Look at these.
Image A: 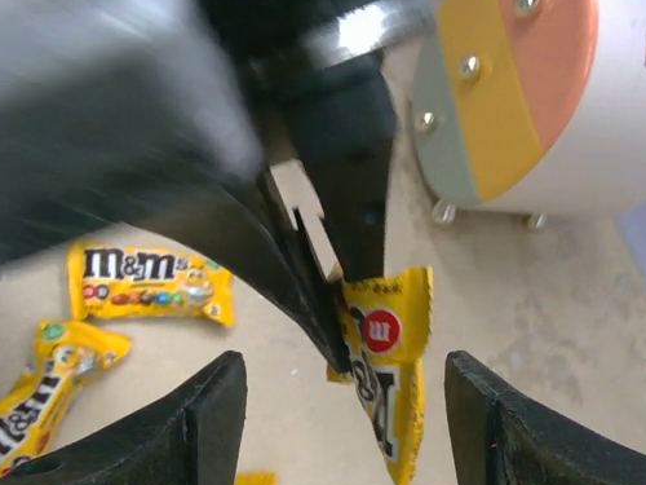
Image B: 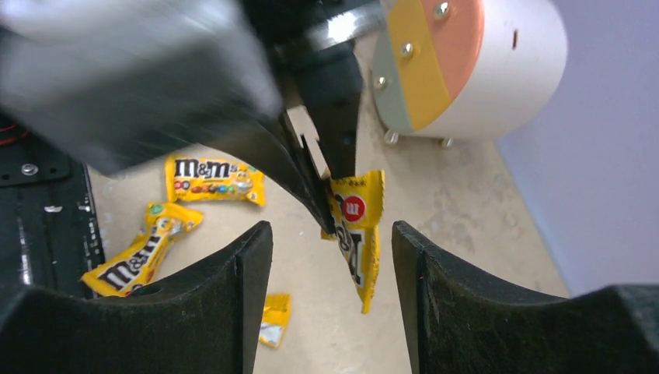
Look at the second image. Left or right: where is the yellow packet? left
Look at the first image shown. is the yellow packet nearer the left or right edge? left
